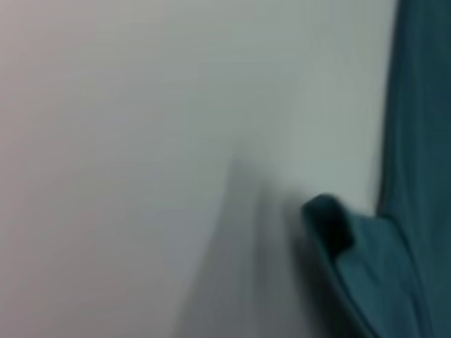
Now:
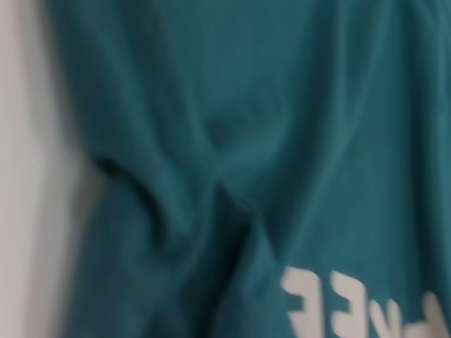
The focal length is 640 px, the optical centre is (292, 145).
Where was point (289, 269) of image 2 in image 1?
out of view
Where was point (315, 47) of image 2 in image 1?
out of view
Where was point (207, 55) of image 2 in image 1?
out of view
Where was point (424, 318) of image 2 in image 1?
out of view
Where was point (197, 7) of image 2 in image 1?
out of view
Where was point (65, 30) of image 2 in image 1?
[445, 161]
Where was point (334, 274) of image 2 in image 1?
out of view
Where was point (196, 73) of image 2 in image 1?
out of view
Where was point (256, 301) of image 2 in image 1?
out of view
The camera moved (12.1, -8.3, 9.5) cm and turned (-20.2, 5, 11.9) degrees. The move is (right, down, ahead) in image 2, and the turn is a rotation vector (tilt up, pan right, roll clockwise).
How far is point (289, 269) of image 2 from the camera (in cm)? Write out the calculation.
Match in image 1: out of view, so can't triangulate
Estimated depth: about 30.8 cm
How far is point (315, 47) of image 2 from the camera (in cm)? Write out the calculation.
Match in image 1: out of view, so can't triangulate
Estimated depth: about 36.8 cm
